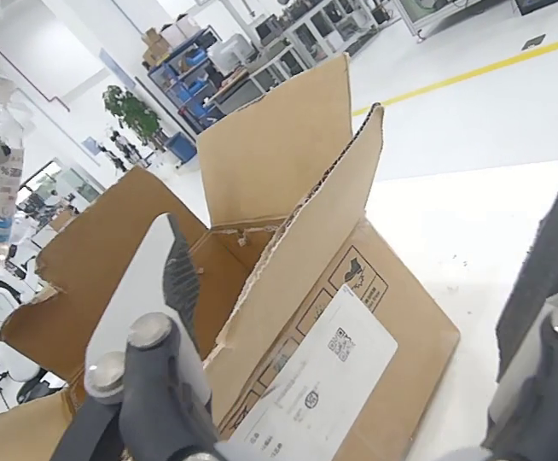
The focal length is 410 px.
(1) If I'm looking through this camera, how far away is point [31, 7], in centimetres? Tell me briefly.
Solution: It's about 709.6 cm away.
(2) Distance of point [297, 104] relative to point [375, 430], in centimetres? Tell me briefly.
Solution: Around 26.8 cm, point to point.
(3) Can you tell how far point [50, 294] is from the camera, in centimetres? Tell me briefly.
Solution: Around 46.7 cm.
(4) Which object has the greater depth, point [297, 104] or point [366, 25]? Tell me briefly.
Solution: Looks like point [366, 25].
